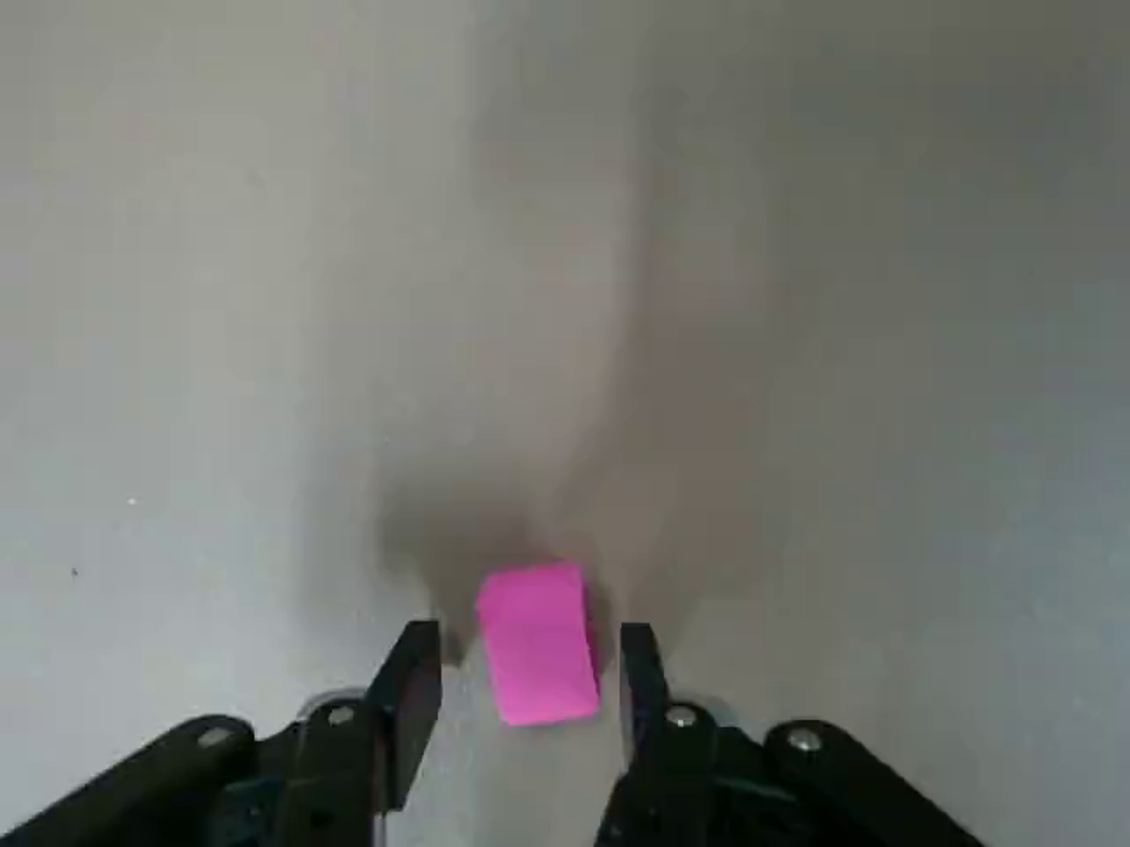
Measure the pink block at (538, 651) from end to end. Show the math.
Actual size: about 3.5 cm
Endpoints: (526, 569), (550, 722)
Apparent size = sqrt((550 - 526)^2 + (722 - 569)^2) = 155 px
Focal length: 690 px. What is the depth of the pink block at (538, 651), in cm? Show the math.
Distance = focal length * actual size / apparent size = 690 * 3.5 / 155 = 15.6 cm
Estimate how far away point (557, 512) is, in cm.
15.8
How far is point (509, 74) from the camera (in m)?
0.144
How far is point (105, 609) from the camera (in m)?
0.166
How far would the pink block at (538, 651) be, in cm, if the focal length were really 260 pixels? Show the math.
Distance = focal length * actual size / apparent size = 260 * 3.5 / 155 = 5.9 cm
